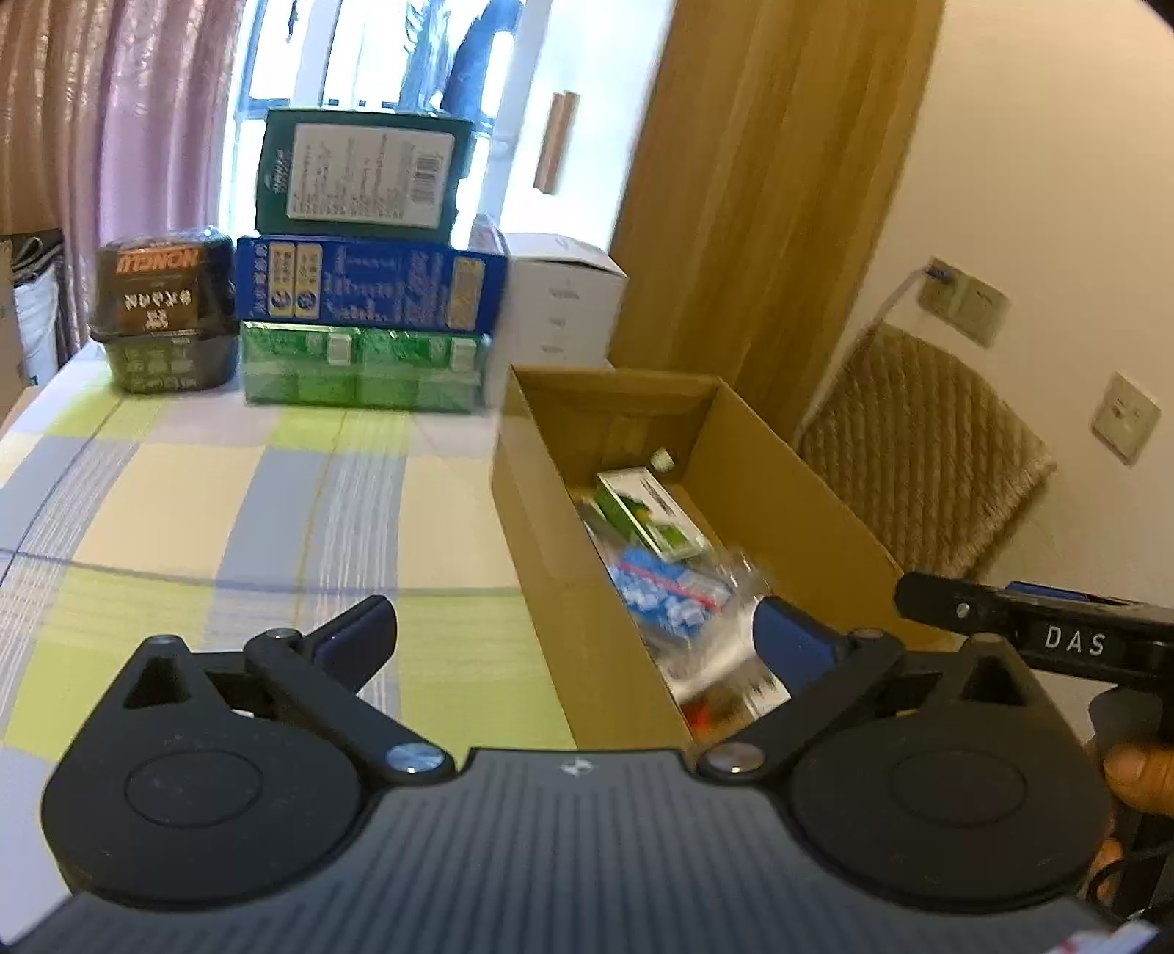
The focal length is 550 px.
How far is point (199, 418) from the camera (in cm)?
48.0
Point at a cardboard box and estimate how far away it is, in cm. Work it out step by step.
Position in the image: (564, 289)
Edge pixels: (498, 318), (612, 329)
Span in the image = √((612 - 498)² + (329 - 318)²) = 115 px
Real span ≈ 12.8 cm
Distance = focal length · real span / span in the image = 550 · 12.8 / 115 = 61.2 cm
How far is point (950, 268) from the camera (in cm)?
68.3
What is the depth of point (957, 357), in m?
0.691
